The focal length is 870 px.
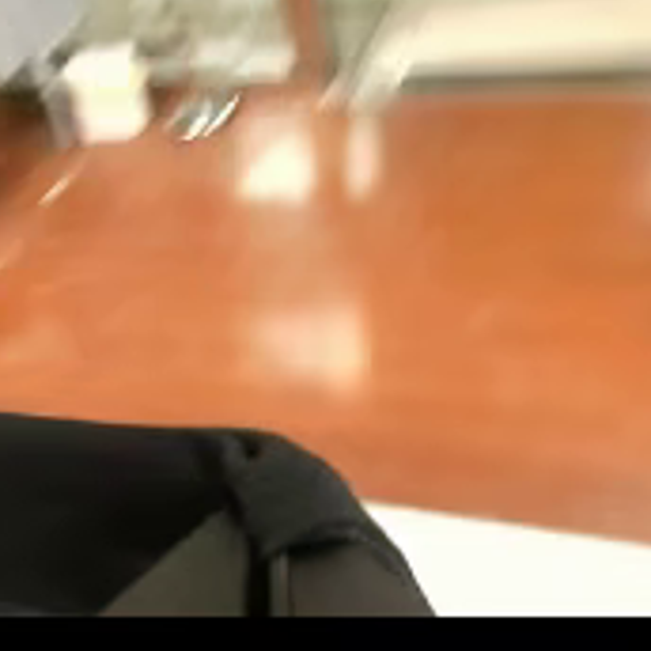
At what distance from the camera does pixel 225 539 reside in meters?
0.161

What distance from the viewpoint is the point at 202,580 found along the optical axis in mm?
140

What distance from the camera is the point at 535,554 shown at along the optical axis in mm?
777

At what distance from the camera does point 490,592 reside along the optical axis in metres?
0.756

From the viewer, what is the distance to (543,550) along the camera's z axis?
779 mm
